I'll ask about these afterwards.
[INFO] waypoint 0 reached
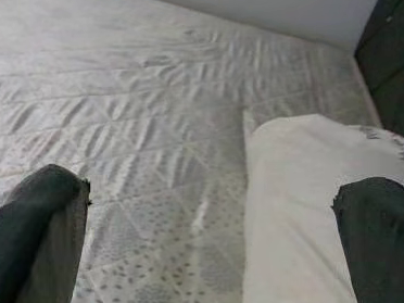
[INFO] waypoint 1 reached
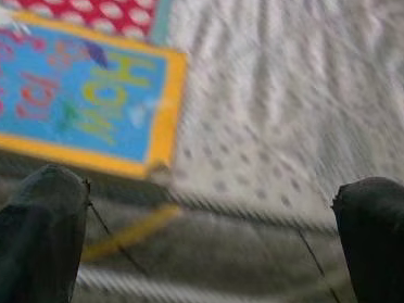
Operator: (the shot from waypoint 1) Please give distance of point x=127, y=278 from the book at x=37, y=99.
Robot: around 13.9 centimetres
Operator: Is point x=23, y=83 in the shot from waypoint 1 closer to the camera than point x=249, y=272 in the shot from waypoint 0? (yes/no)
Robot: yes
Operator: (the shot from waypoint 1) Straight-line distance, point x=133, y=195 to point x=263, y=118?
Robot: around 14.2 centimetres
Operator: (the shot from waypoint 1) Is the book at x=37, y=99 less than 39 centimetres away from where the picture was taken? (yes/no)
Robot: yes
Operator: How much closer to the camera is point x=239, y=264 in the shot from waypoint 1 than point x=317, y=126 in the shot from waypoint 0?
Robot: 43.6 centimetres
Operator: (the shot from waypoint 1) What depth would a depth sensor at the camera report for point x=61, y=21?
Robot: around 38.3 centimetres
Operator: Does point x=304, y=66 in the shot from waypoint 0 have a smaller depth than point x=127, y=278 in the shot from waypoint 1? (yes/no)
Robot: no
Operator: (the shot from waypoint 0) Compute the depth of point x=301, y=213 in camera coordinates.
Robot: around 54.2 centimetres
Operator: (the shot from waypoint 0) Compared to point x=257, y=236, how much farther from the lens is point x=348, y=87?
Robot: around 65.0 centimetres
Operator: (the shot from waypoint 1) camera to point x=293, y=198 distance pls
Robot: around 31.8 centimetres
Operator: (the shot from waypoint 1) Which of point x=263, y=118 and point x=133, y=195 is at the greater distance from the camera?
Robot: point x=263, y=118
